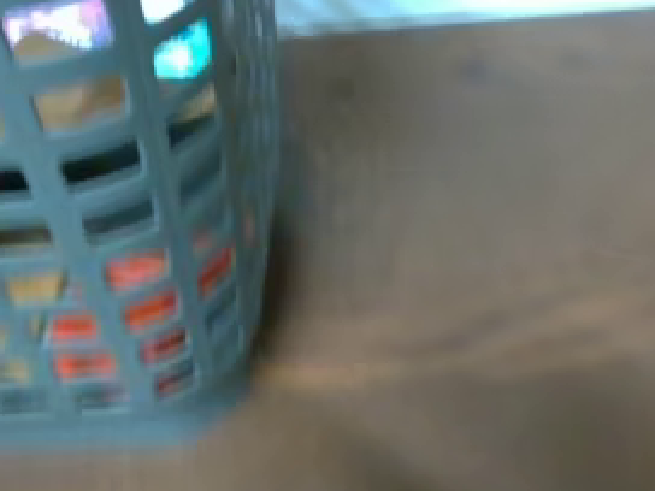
Compared with the container near (232, 148), is the spot at (157, 403) farther from the camera?
yes
How much distance lies between the container near (232, 148) and the spot at (157, 403), point to point (mm)? A rough figure will do.
111 millimeters
By what amount is the spot at (258, 253) deeper than the spot at (8, 164) (mm)? A rough figure will do.
128 millimeters
What's the distance to the spot at (92, 167) from the camera position (mm)? A rough figure will do.
237 millimeters
What's the z-distance of the spot at (516, 383) from the camera (mm)? A rough figure will do.
356 millimeters
